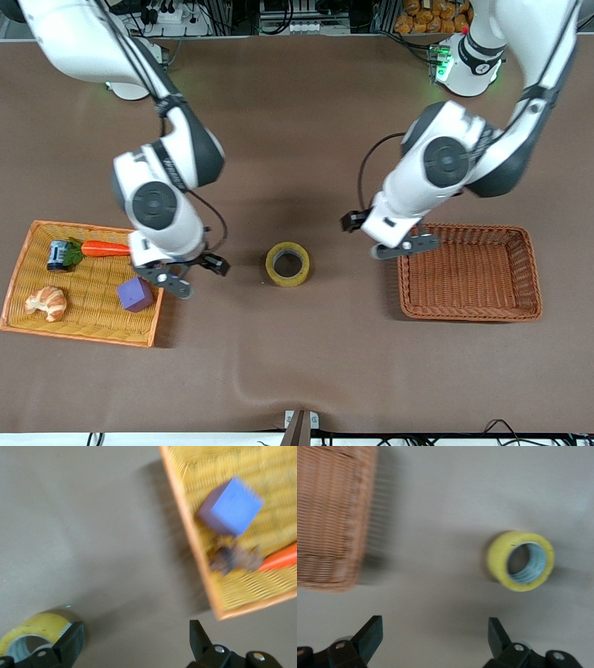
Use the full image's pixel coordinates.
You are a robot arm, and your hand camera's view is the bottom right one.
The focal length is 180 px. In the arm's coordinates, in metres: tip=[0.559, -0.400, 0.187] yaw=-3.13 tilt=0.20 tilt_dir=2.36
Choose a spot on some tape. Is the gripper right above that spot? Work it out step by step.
Tape: at (520, 561)
Spot straight below the gripper: (427, 569)
Gap right in the image ~ 0.187 m
Gap up in the image ~ 0.009 m
Image right, in the arm's axes = (cos(yaw), sin(yaw)) = (cos(-3.13), sin(-3.13)) = (-1.000, -0.012)
Image up, in the arm's axes = (-sin(yaw), cos(yaw)) = (0.012, -1.000)
Move = gap right * image right + gap up * image up = 0.187 * (-1.000, -0.012) + 0.009 * (0.012, -1.000) = (-0.187, -0.011) m
New position = tip + move = (0.559, -0.400) + (-0.187, -0.011) = (0.372, -0.411) m
Length of the move = sqrt((-0.187)**2 + (-0.011)**2) = 0.187 m
Lined up (within 0.02 m)? 0.187 >= 0.02, so no
